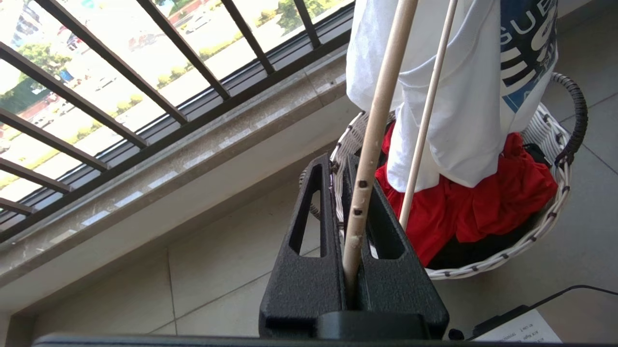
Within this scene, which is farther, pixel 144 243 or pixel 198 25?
pixel 144 243

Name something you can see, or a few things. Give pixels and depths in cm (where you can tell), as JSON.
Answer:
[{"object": "cream hanger", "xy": [372, 145]}, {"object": "basket", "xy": [550, 217], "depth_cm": 43.2}, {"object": "garment", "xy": [458, 111]}]

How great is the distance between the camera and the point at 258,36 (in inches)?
28.90

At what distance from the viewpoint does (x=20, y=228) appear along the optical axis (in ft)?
2.933

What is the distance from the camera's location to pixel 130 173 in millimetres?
861

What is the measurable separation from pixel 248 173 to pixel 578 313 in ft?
2.507

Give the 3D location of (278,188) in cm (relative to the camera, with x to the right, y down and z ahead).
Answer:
(-10.4, 3.5, 103.3)

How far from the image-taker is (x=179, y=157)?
2.748 feet

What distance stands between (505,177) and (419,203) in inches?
4.90

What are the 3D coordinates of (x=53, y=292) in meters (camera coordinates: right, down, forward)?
(-0.882, 0.395, 1.067)

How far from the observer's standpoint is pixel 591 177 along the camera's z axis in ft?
2.433

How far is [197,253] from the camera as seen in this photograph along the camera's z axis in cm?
102.6

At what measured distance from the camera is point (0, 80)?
645 mm

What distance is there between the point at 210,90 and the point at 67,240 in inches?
23.15

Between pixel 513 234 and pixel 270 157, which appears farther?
pixel 270 157

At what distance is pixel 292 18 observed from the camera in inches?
28.76

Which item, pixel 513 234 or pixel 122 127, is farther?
pixel 122 127

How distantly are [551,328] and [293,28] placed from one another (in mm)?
758
